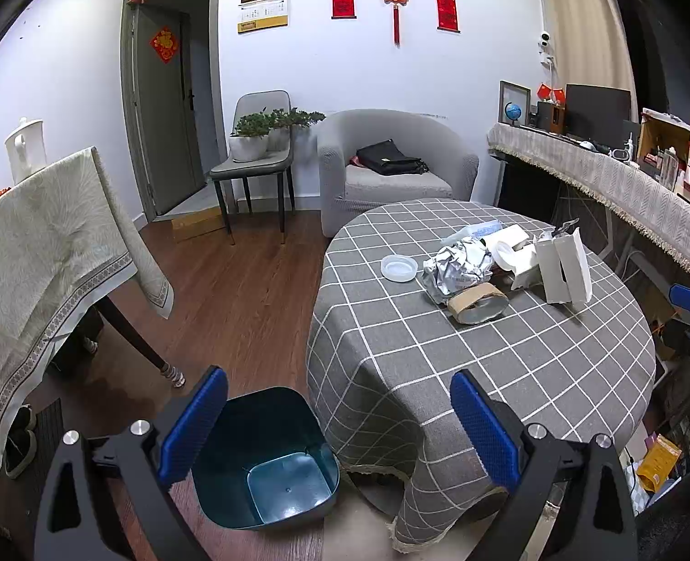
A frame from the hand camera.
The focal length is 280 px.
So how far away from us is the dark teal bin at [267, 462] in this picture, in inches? 21.9 in
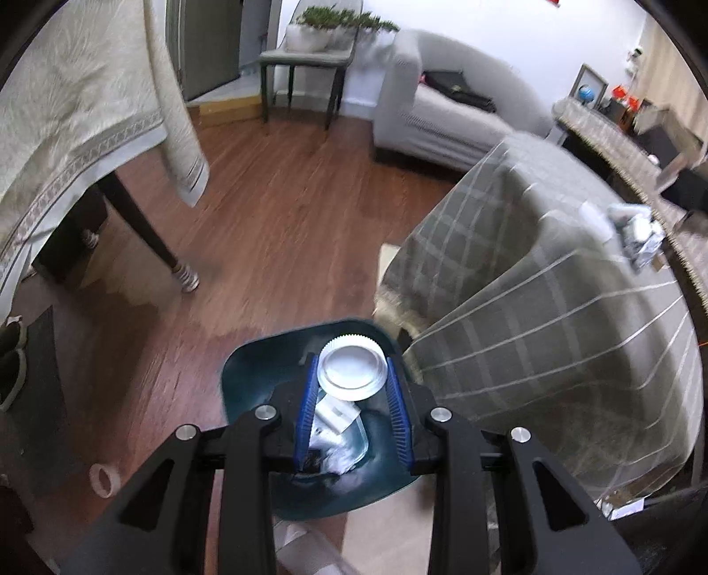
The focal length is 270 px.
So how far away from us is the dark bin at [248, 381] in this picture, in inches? 13.7 in
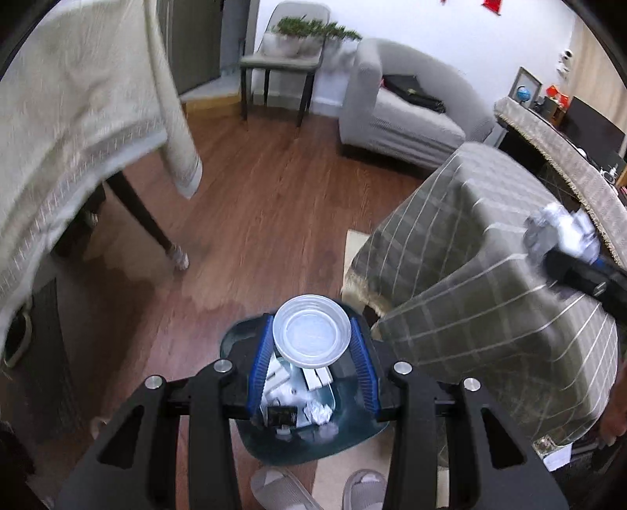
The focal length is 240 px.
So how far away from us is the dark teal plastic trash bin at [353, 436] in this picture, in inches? 11.8 in
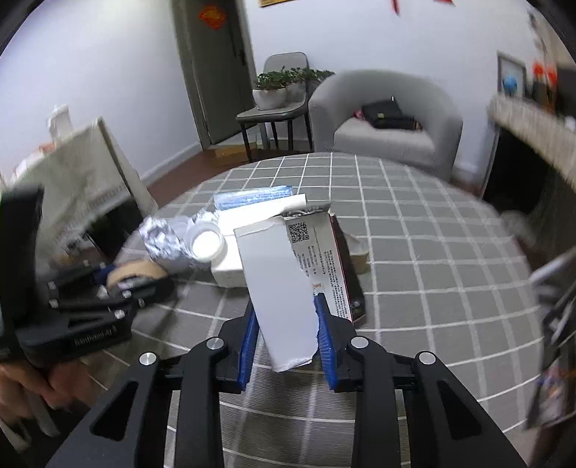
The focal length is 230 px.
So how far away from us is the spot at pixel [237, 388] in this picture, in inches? 2.4 in
